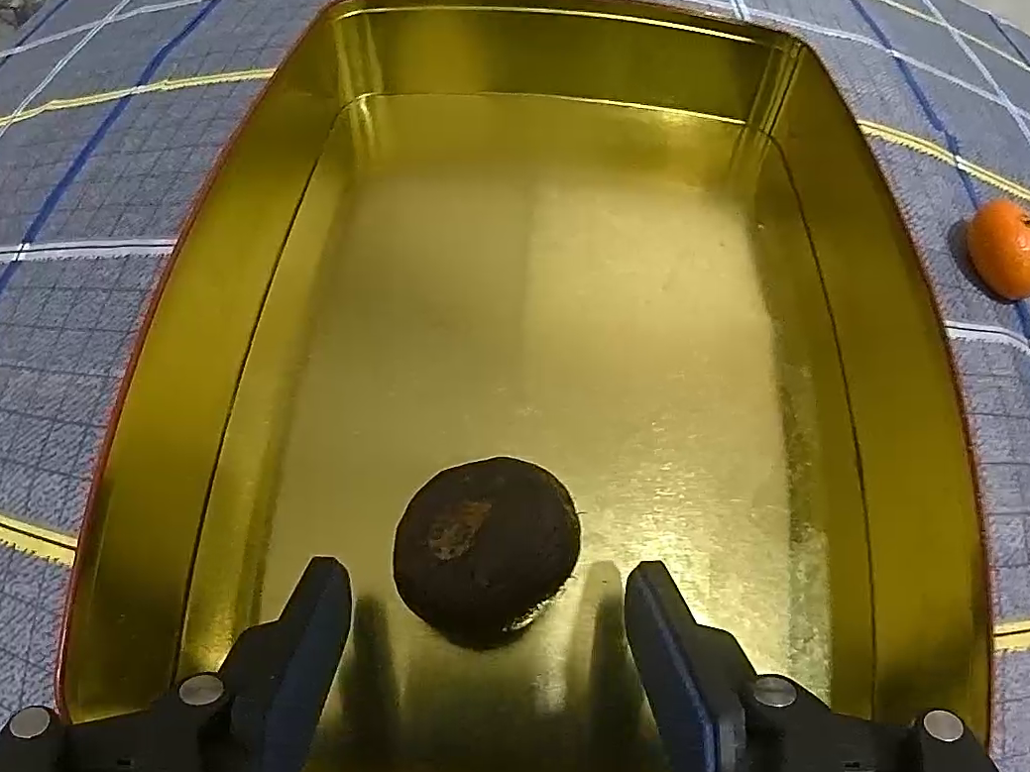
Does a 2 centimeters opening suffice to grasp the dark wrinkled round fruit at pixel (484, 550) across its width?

no

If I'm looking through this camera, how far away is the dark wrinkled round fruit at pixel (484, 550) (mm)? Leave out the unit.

114

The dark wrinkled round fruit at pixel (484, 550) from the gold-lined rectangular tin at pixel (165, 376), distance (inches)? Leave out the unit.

3.1

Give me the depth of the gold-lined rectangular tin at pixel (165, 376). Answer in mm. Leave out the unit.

122

